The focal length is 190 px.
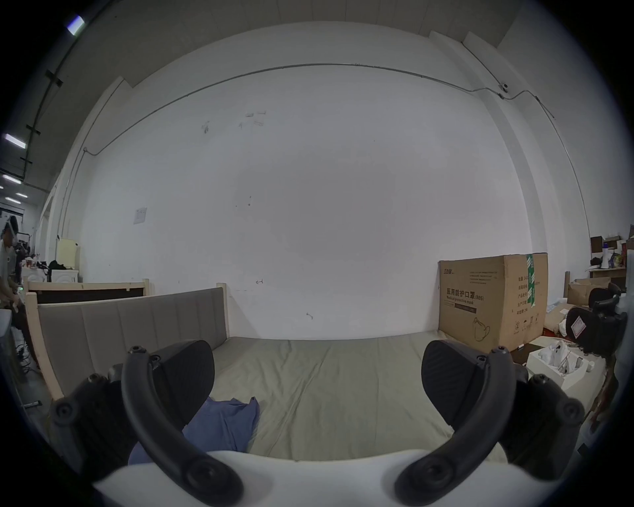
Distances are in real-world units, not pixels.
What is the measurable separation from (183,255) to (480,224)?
2413 millimetres

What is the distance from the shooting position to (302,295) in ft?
3.918

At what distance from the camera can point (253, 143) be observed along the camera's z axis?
1.307 m

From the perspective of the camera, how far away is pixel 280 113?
1.325 metres

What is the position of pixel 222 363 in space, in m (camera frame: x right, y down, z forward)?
(-0.471, 0.542, 0.752)

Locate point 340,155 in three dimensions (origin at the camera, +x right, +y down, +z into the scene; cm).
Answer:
(17.3, -72.9, 126.2)

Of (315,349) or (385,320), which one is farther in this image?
(385,320)

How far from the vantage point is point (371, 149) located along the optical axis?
125.5cm

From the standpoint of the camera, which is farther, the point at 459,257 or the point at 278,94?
the point at 278,94

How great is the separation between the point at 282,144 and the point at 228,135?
21.65 inches

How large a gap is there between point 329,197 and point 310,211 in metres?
0.159

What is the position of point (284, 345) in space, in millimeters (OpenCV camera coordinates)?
(-200, 554, 1042)

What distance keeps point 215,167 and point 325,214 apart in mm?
1000

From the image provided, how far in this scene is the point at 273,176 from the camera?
1.271m

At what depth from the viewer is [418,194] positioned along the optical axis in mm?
1208

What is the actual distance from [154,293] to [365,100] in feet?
8.439

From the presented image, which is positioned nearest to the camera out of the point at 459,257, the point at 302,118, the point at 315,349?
the point at 315,349

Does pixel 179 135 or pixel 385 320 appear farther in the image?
pixel 179 135

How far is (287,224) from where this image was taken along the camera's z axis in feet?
4.056

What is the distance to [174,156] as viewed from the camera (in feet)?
4.407

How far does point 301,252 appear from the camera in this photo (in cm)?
121.8

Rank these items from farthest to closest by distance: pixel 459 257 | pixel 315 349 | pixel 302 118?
pixel 302 118, pixel 459 257, pixel 315 349

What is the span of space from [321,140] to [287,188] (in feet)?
1.590
